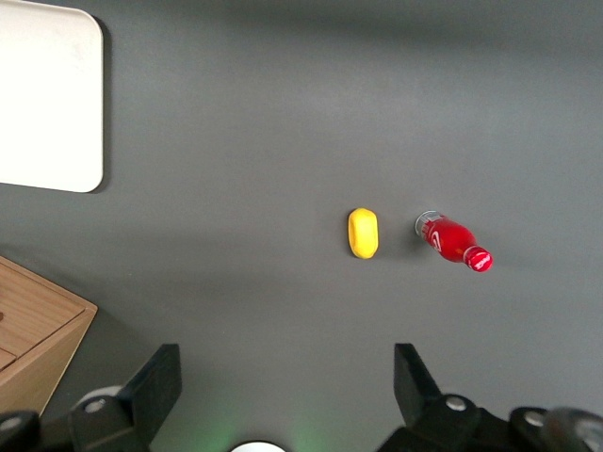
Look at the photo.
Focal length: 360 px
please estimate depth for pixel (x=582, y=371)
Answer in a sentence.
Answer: It's roughly 67.4 centimeters from the lens.
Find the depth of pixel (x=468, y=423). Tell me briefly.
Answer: Close to 8.8 centimeters.
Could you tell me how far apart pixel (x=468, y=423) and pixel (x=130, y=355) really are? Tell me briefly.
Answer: Best guess: 68.7 centimeters.
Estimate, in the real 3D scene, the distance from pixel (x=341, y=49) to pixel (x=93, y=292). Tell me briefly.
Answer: Estimated: 56.9 centimeters.
